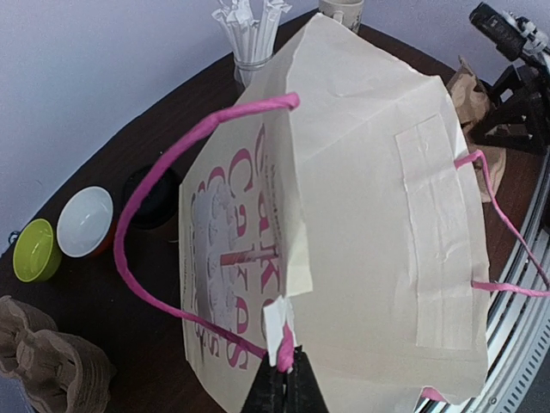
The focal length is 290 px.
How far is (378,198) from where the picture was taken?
21.3 centimetres

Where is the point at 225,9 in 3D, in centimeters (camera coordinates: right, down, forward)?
(-7.2, -25.6, 29.5)

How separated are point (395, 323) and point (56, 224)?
0.573 metres

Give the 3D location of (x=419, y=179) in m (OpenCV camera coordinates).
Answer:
(0.097, -0.025, 0.189)

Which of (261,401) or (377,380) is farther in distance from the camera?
(377,380)

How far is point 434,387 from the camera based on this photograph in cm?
15.5

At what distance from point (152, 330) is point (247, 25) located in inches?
16.39

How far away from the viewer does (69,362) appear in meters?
0.265

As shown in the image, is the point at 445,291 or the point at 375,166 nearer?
the point at 445,291

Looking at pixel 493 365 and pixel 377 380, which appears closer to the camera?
pixel 377 380

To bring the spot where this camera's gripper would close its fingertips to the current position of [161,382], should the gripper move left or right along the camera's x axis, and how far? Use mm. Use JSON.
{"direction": "left", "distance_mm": 163}

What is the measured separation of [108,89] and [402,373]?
616 millimetres

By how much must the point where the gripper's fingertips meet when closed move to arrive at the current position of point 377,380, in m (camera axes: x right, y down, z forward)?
(0.068, 0.068, 0.085)

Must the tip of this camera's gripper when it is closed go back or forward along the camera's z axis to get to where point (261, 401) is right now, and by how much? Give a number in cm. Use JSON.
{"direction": "back", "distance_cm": 3.2}

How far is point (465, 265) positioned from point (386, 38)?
66.2 centimetres

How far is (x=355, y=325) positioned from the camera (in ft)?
0.697

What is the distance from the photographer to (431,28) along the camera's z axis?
552 mm

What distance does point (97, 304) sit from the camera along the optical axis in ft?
1.208

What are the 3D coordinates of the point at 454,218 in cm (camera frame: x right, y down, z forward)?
(11.6, 0.3, 17.3)

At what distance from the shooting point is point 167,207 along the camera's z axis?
32.1 cm

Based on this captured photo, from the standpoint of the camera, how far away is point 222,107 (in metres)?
0.516

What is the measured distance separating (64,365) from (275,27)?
53.5cm

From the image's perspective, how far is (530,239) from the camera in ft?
1.193

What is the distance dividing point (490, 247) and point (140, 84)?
27.49 inches

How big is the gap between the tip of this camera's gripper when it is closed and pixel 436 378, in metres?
0.138

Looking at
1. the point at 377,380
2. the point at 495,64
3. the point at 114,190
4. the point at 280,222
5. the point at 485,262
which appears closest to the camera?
the point at 280,222

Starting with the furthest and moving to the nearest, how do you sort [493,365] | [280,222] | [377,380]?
[493,365]
[377,380]
[280,222]
